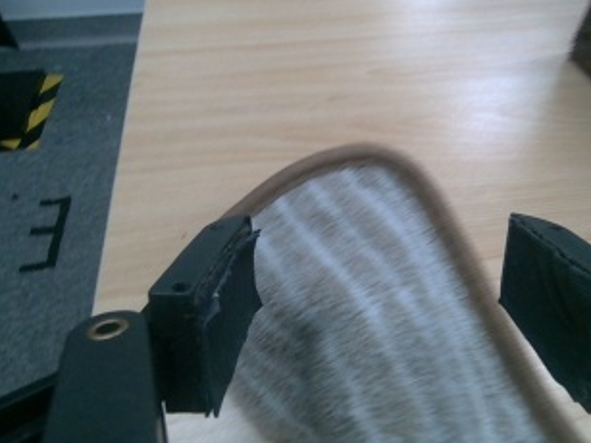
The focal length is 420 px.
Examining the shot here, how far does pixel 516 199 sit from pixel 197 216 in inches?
6.67

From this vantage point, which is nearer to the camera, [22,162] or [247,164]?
[247,164]

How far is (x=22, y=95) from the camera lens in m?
1.259

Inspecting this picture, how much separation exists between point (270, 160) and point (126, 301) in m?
0.104

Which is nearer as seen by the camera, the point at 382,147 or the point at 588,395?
the point at 588,395

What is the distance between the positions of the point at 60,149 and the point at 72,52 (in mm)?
447

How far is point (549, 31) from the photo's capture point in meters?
0.318

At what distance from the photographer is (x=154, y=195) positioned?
22.7 centimetres

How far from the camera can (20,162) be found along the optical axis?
3.675 feet

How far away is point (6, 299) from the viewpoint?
89.4cm

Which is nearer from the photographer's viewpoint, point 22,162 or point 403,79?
point 403,79

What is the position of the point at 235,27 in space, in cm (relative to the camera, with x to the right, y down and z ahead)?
(-4.5, -15.0, 32.9)

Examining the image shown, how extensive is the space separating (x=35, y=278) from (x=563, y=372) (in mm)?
1031

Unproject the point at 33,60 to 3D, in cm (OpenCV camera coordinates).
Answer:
(-81.2, -50.2, 137.8)

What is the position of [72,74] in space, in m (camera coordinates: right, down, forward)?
(-0.676, -0.450, 1.337)

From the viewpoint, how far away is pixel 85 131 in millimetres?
1180

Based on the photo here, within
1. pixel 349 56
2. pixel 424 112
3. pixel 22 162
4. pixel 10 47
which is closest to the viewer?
pixel 424 112

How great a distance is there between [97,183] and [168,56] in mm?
855

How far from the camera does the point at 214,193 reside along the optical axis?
227 millimetres

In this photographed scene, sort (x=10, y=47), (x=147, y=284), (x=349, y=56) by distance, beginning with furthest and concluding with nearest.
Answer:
(x=10, y=47), (x=349, y=56), (x=147, y=284)

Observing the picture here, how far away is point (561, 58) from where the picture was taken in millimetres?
294

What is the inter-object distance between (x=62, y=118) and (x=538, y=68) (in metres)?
1.247

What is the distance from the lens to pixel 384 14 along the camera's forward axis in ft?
1.106
